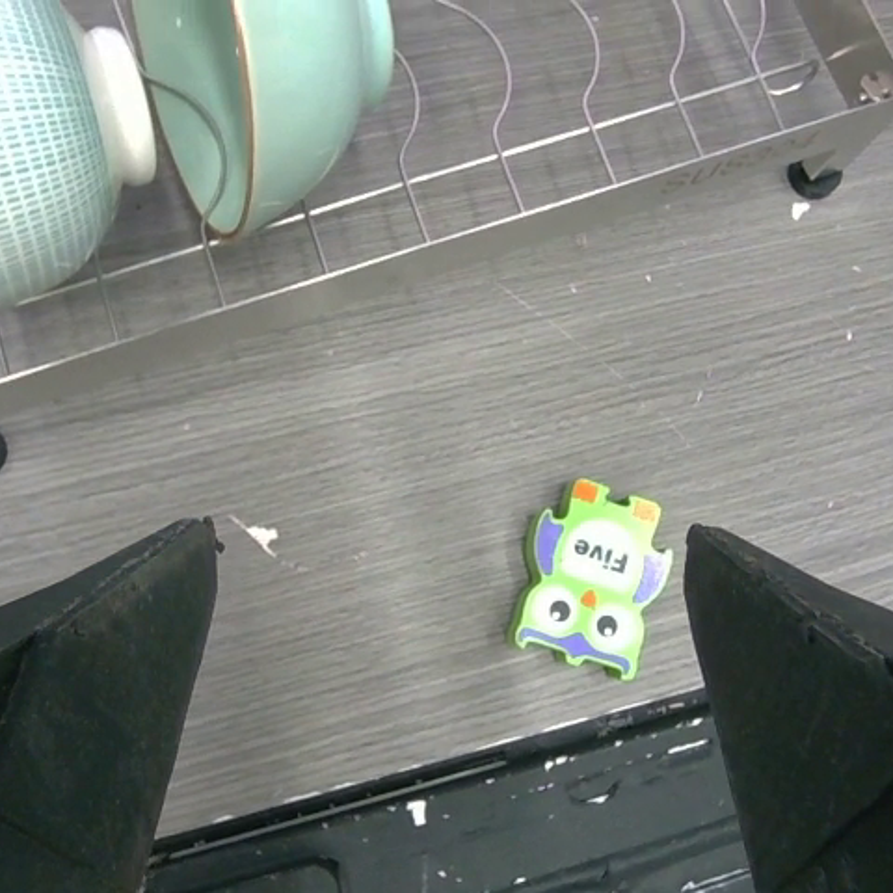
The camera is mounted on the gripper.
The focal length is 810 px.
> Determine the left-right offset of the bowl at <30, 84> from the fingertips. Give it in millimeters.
Left: 112 mm
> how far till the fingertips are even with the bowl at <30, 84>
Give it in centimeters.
12.9 cm
